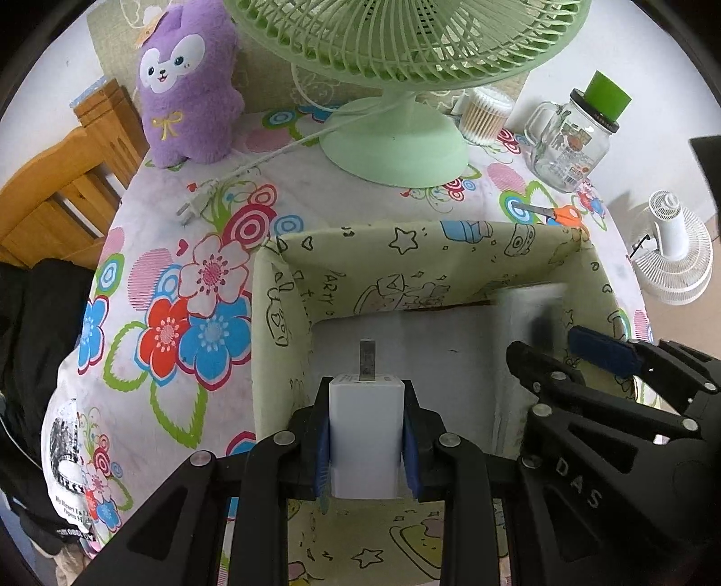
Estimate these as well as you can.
(1) What's the distance to the point at (368, 93) from the camera position? Answer in centimetres. A rough figure will do.
Solution: 28 cm
(2) Who is nearer to the camera, the point at (430, 448) or the point at (481, 119)?
Solution: The point at (430, 448)
(3) Which of the two, the point at (382, 258) or the point at (308, 478), is further from the camera?
Solution: The point at (382, 258)
(4) What's farther from the viewpoint: the point at (265, 464) or the point at (232, 395)?
Solution: The point at (232, 395)
(5) what is distance between the point at (265, 464) and the point at (481, 119)
Answer in centimetres. A rough figure will do.
Solution: 38 cm
